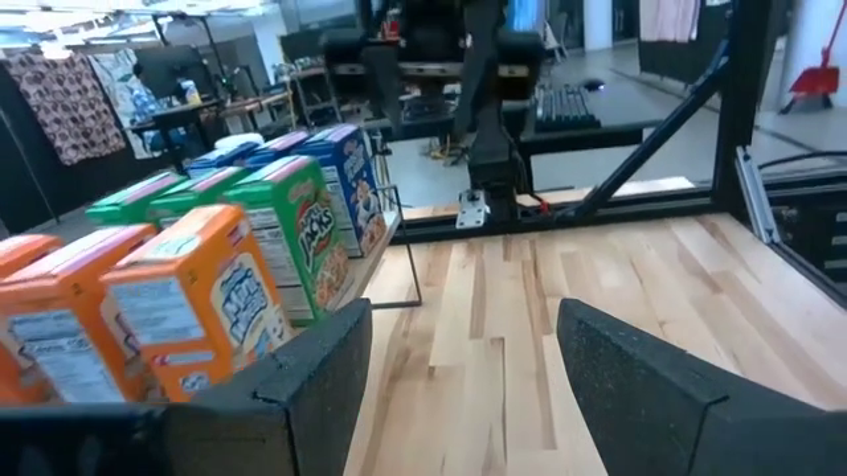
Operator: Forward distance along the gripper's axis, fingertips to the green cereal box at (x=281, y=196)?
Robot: That'd be 20.1 cm.
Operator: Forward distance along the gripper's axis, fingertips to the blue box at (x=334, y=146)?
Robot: That'd be 30.5 cm.
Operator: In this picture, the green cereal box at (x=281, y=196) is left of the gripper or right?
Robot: Easy: left.
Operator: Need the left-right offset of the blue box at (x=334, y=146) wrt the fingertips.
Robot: Maybe 9.7 cm to the left.
